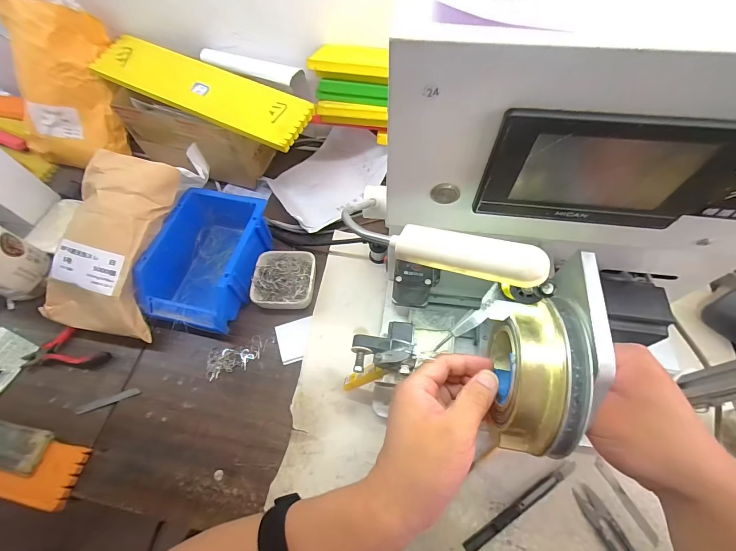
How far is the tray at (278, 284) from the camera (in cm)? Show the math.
Endpoints: (251, 281), (314, 281)
True size ≈ 8.8 cm
Size in pixels = 314 - 251 = 63 px
Focal length ≈ 340 px
Depth = focal length × true size / size in pixels = 340 × 8.8 / 63 = 47.5 cm
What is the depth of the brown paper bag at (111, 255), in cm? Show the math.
Endpoints: (130, 155), (95, 331)
True size ≈ 22.5 cm
Size in pixels = √((130 - 95)² + (331 - 155)²) = 179 px
Depth = focal length × true size / size in pixels = 340 × 22.5 / 179 = 42.7 cm
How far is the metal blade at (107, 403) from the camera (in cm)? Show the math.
Endpoints: (74, 412), (140, 390)
True size ≈ 8.6 cm
Size in pixels = √((140 - 74)² + (412 - 390)²) = 70 px
Depth = focal length × true size / size in pixels = 340 × 8.6 / 70 = 41.8 cm
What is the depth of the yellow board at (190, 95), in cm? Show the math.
Endpoints: (104, 50), (303, 130)
True size ≈ 30.4 cm
Size in pixels = √((303 - 104)² + (130 - 50)²) = 214 px
Depth = focal length × true size / size in pixels = 340 × 30.4 / 214 = 48.3 cm
